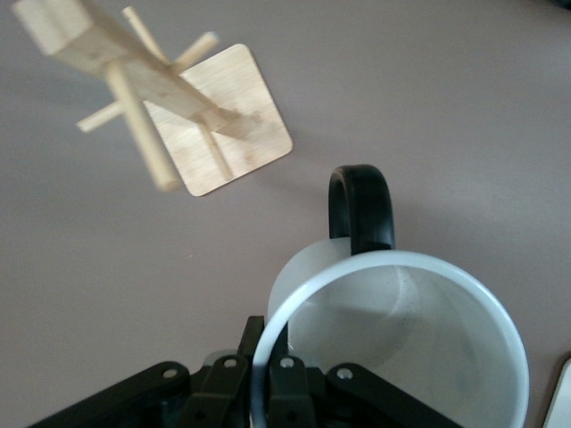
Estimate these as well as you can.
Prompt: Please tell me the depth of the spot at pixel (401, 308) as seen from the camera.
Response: about 17.3cm

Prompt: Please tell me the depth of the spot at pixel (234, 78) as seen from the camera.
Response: about 46.6cm

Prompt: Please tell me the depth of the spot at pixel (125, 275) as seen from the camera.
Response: about 51.8cm

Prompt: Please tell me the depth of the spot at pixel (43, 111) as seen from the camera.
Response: about 48.6cm

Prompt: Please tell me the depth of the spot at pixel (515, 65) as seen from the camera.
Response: about 46.7cm

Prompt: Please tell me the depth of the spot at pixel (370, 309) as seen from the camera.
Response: about 17.7cm

